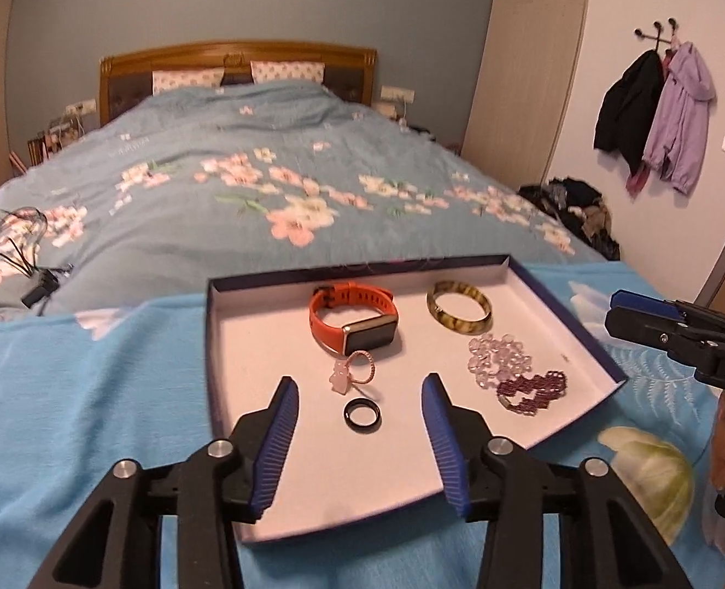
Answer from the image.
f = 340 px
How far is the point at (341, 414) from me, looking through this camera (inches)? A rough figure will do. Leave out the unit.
8
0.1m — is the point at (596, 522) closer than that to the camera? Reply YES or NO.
YES
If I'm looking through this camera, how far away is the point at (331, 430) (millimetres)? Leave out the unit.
188
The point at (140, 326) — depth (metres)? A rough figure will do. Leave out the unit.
0.22
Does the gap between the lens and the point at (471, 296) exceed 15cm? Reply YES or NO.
YES
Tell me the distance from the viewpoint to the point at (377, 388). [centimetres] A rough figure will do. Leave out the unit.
22
